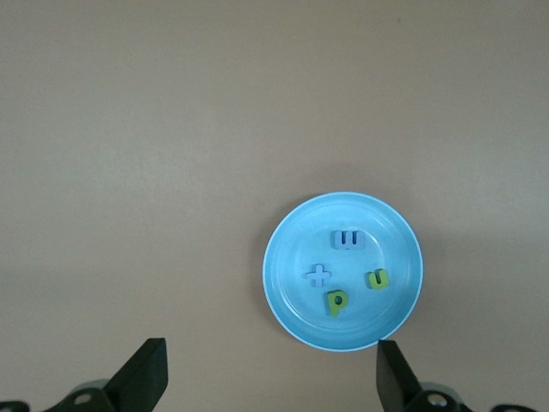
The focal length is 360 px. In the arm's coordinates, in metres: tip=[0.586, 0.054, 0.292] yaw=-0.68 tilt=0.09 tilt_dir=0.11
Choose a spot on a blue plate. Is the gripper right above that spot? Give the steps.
Blue plate: pixel (343, 264)
Spot straight below the gripper: (272, 269)
Offset right in the image ≈ 0.091 m
Offset up in the image ≈ 0.002 m
Image right, in the arm's axes = (cos(yaw), sin(yaw)) = (cos(-0.68), sin(-0.68)) = (0.778, -0.629)
Image up, in the arm's axes = (-sin(yaw), cos(yaw)) = (0.629, 0.778)
Move = offset right * image right + offset up * image up = 0.091 * (0.778, -0.629) + 0.002 * (0.629, 0.778) = (0.072, -0.056) m
New position = tip + move = (0.586, 0.054) + (0.072, -0.056) = (0.658, -0.002) m
Distance to move = sqrt(0.072^2 + (-0.056)^2) = 0.091 m
Lined up (within 0.02 m)? 0.091 >= 0.02, so no
